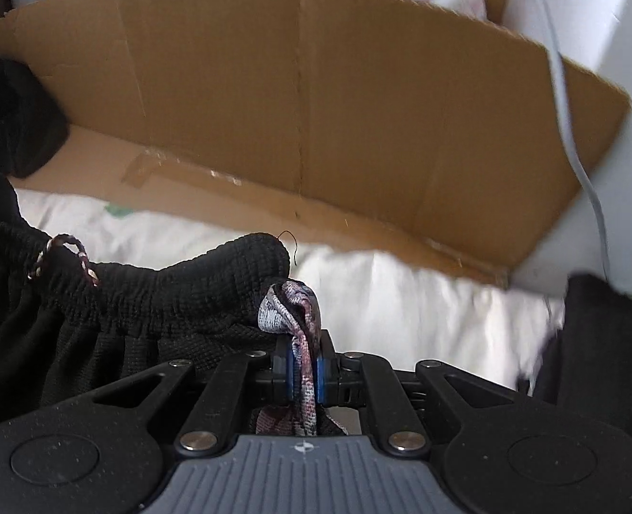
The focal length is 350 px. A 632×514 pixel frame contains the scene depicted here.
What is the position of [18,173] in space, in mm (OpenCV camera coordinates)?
(-426, -118, 365)

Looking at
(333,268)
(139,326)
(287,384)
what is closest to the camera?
(287,384)

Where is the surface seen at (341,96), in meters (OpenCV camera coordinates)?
(0.020, -0.122, 0.252)

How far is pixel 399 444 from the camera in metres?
0.054

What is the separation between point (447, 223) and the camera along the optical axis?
30.8cm

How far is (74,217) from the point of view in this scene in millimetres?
313

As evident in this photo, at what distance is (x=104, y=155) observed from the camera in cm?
40.0

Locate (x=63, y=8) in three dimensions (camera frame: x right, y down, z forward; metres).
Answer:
(-0.306, -0.303, 0.268)

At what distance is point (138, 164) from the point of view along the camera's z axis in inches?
15.33

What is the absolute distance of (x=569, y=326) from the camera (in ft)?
0.795

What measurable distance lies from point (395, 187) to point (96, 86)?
0.393m

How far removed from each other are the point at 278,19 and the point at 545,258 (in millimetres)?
310

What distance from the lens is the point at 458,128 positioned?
227mm

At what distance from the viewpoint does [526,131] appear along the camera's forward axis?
0.657ft

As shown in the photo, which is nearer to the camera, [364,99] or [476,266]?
[364,99]

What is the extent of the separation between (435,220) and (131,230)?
0.942 feet

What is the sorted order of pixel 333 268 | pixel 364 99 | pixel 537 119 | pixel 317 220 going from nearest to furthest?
pixel 537 119 < pixel 364 99 < pixel 333 268 < pixel 317 220

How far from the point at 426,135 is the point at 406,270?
108 mm

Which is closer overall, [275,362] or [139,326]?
[275,362]

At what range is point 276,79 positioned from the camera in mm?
262

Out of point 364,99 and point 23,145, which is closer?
point 364,99

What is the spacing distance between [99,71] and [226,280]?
0.372 meters

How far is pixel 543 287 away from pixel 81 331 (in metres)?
0.386
